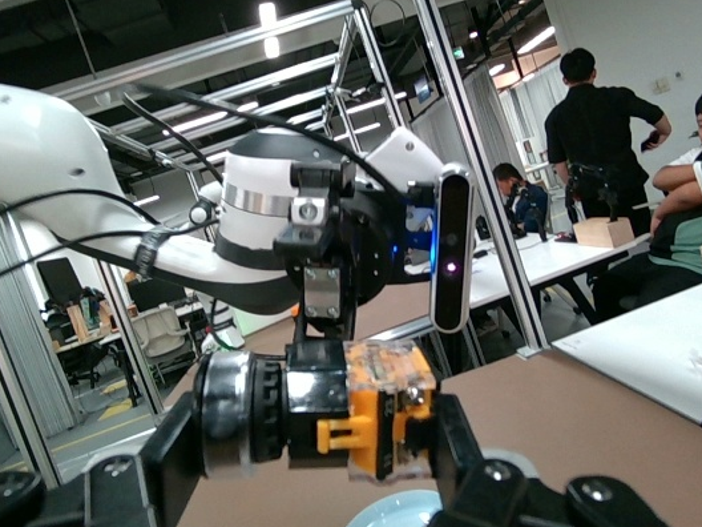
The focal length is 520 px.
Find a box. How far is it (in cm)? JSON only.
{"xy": [596, 230], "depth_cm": 208.4}
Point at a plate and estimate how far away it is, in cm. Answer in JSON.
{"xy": [395, 519], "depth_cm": 76.9}
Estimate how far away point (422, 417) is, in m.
0.137
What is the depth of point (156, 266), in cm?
38.9
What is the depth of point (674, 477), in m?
0.681
